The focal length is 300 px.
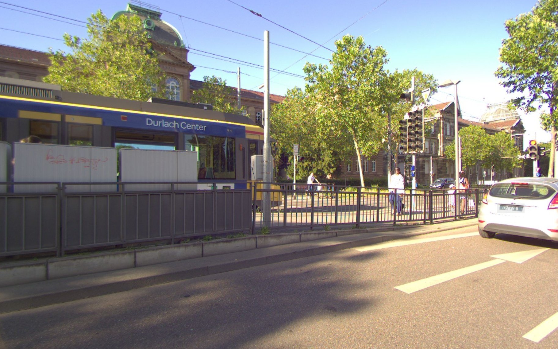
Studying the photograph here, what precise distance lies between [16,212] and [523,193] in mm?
9914

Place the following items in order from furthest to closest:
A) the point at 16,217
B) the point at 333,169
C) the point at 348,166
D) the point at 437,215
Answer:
1. the point at 348,166
2. the point at 333,169
3. the point at 437,215
4. the point at 16,217

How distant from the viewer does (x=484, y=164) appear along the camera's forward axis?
74.9m

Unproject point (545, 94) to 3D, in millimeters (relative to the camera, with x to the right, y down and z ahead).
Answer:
(15475, -4492, 17434)

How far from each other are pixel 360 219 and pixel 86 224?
21.5 feet

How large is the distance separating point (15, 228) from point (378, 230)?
6652mm

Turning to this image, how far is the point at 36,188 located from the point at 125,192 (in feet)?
3.35

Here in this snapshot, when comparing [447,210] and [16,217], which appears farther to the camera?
[447,210]

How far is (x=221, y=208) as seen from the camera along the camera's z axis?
522cm

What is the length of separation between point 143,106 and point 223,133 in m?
2.31

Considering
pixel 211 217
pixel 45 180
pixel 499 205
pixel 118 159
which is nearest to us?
pixel 45 180

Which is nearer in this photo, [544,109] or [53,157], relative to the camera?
[53,157]

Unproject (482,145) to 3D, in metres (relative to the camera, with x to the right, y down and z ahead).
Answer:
(42.47, -5.70, 62.71)

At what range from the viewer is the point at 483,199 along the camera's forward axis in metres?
6.92

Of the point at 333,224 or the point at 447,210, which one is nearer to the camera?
the point at 333,224

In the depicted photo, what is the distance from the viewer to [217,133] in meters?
9.14

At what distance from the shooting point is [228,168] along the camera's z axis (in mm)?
9309

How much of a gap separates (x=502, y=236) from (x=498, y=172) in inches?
3387

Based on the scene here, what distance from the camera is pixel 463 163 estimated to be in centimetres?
7906

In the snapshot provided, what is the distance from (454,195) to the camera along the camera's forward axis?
10071 mm

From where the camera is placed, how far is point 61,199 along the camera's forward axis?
13.0 feet

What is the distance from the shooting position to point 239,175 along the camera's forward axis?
9611 millimetres

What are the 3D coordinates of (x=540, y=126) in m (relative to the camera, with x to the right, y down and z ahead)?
(15.75, -2.80, 18.04)
